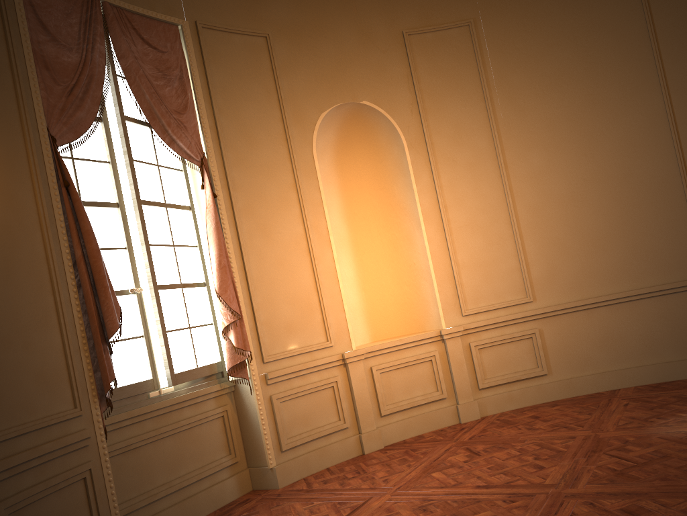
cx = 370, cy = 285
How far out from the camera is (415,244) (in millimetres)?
5802

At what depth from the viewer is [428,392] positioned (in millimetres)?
5535

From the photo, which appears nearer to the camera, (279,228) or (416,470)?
(416,470)

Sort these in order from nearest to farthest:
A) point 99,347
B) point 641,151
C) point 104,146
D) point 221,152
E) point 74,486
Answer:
point 74,486 < point 99,347 < point 104,146 < point 221,152 < point 641,151

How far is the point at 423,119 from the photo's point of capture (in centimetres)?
573

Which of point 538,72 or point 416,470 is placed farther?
point 538,72

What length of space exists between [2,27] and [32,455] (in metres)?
2.40

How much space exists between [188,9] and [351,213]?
2.28m

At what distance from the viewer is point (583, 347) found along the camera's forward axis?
18.7 feet

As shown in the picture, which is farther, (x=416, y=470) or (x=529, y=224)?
(x=529, y=224)

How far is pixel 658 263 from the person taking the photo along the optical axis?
5526 mm

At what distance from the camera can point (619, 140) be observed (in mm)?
5598

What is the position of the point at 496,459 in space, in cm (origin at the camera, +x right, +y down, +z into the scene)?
(89, 123, 420)

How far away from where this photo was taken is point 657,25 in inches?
213

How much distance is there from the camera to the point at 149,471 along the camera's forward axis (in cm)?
402

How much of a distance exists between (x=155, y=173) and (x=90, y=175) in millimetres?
501

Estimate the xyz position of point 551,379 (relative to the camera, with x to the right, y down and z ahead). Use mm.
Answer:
(1733, 907, 5722)

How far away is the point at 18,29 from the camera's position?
3520mm

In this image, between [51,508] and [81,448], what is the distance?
1.18ft

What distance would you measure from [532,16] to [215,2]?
2.99 metres

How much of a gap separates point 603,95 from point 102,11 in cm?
436

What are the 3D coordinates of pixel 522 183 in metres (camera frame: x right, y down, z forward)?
(1.48, -0.99, 5.78)

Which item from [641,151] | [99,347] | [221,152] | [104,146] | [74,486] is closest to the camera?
[74,486]
